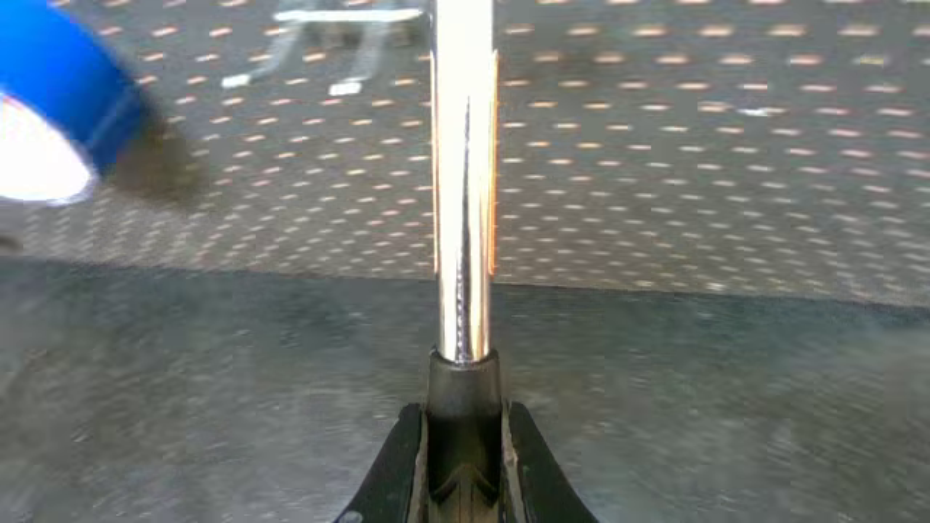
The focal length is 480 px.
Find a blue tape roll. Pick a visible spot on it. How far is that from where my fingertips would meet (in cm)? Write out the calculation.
Where the fingertips would meet: pixel (463, 412), depth ≈ 9.9 cm
Blue tape roll: pixel (63, 79), depth ≈ 20.4 cm
Ahead = object depth − fingertip depth = 20.4 − 9.9 = 10.5 cm
Right of the fingertips ≈ -17.3 cm
Down from the fingertips ≈ -11.1 cm
Total distance = √(ahead² + right² + down²) = √(10.5² + (-17.3)² + (-11.1)²) = 23.1 cm
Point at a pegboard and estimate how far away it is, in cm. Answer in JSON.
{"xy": [715, 172], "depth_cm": 24.7}
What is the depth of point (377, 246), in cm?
34.7
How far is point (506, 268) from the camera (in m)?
0.36
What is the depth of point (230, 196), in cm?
31.0
